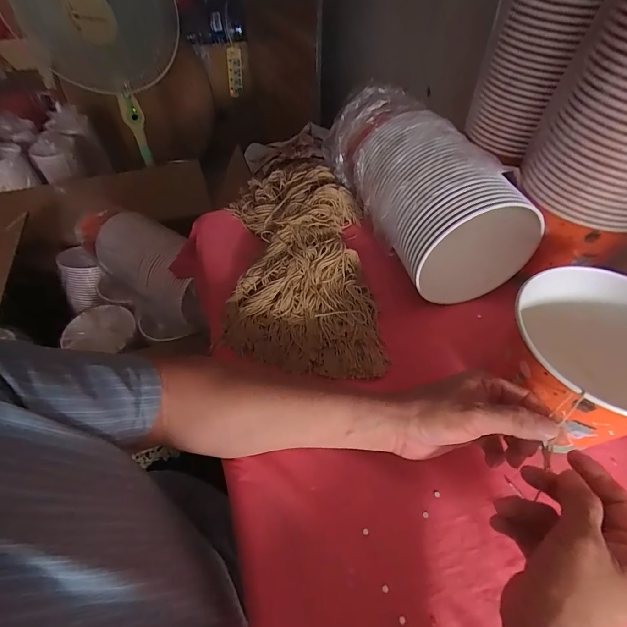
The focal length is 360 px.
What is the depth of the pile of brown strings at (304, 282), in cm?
53.4
